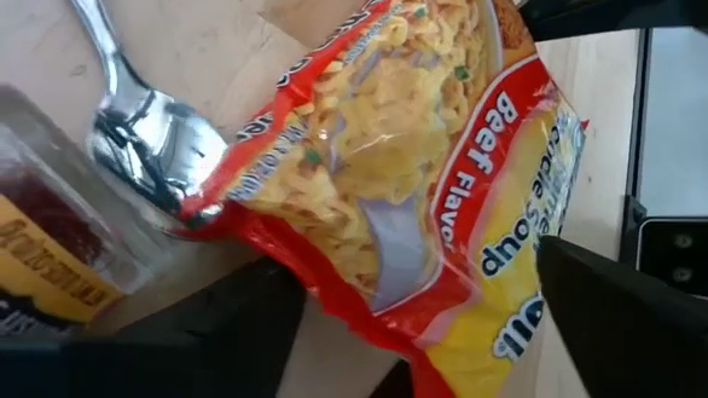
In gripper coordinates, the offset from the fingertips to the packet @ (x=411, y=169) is 5 mm left, 26 mm up and 8 mm back.
